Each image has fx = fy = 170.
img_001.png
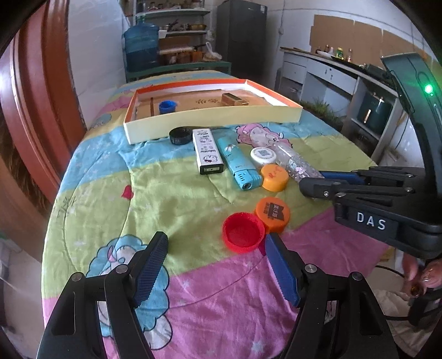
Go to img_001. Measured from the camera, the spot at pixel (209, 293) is four inches away.
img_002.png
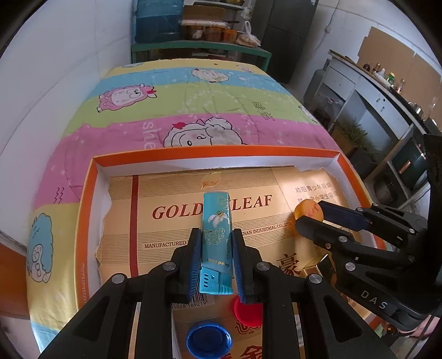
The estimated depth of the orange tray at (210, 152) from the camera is six inches.
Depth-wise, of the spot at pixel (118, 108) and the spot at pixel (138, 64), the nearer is the spot at pixel (118, 108).
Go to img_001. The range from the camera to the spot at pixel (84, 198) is five inches.
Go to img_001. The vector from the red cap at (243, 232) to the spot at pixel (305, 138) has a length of eight inches.
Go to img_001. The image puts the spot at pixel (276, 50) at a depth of sixty-six inches.
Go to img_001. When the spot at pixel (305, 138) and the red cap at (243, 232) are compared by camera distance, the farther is the spot at pixel (305, 138).
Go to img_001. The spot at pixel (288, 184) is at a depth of six inches.
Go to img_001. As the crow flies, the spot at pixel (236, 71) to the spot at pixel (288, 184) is ninety-three inches.
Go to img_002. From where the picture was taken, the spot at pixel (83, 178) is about six inches away.
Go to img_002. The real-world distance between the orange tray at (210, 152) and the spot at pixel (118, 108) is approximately eight inches.
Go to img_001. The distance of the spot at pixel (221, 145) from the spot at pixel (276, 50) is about one hundred inches.
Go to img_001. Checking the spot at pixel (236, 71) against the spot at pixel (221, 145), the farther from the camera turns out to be the spot at pixel (236, 71).
